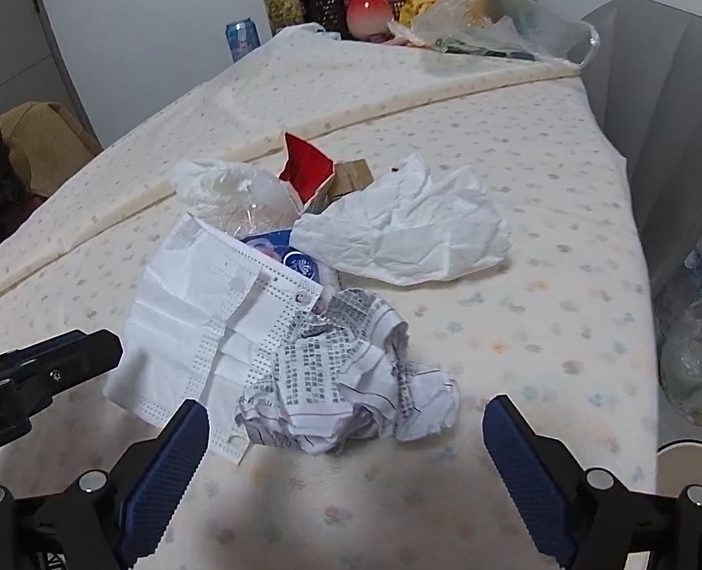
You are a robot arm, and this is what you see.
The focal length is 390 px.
| depth of the crumpled printed paper at (345, 385) (mm) | 134 |
| spatial distance the crumpled white tissue at (408, 225) to the white face mask at (203, 322) (mm) | 113 |
| deeper object, the surface at (445, 560) vs the flowered tabletop at (536, 302) | flowered tabletop at (536, 302) |
| depth of the white face mask at (203, 322) (mm) | 181 |
| depth at the crumpled white tissue at (408, 225) (mm) | 197 |
| direct distance the crumpled printed paper at (345, 385)–the flowered tabletop at (536, 302) (mm) | 122 |
| range to the surface at (491, 9) (mm) | 510 |
